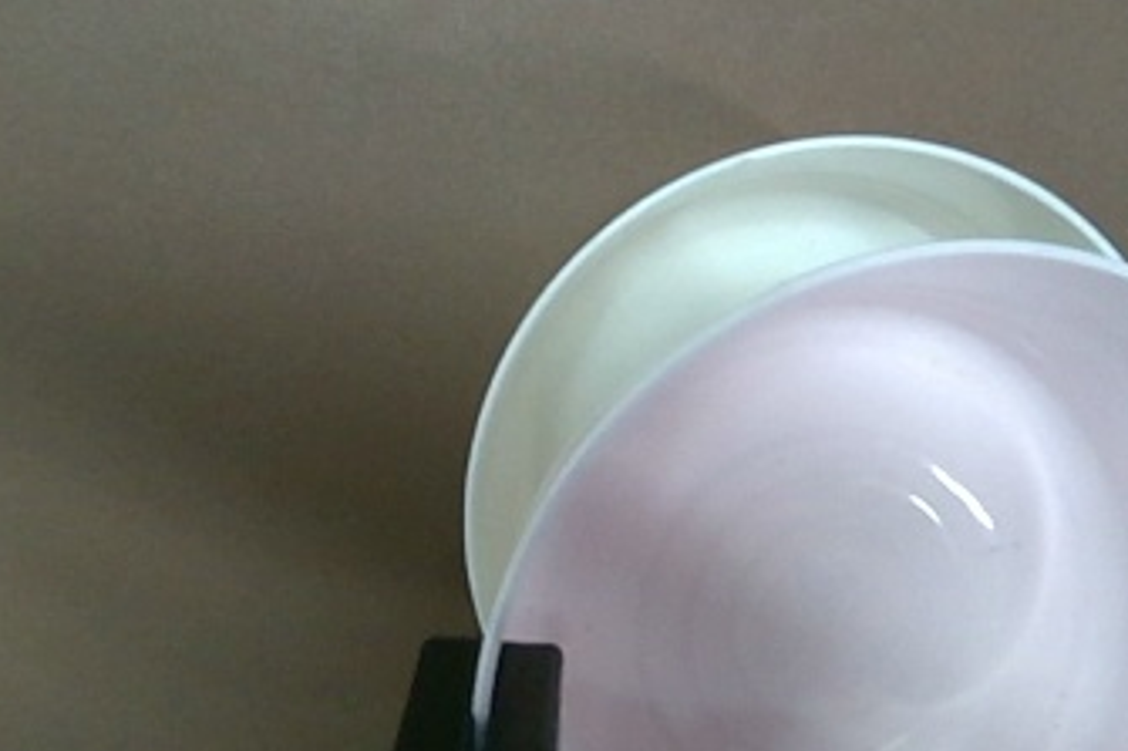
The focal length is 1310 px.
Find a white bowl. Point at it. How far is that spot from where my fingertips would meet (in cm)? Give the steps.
Where the fingertips would meet: at (487, 720), depth ≈ 16.4 cm
White bowl: at (712, 271), depth ≈ 22.3 cm
Forward = object depth − fingertip depth = 22.3 − 16.4 = 5.9 cm
Right of the fingertips ≈ 3.5 cm
Down from the fingertips ≈ -5.5 cm
Total distance = √(forward² + right² + down²) = √(5.9² + 3.5² + (-5.5)²) = 8.8 cm
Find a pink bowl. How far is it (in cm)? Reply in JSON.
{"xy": [1001, 617], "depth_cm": 19.4}
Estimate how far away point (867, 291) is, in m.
0.172
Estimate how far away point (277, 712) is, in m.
0.247
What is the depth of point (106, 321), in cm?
23.6
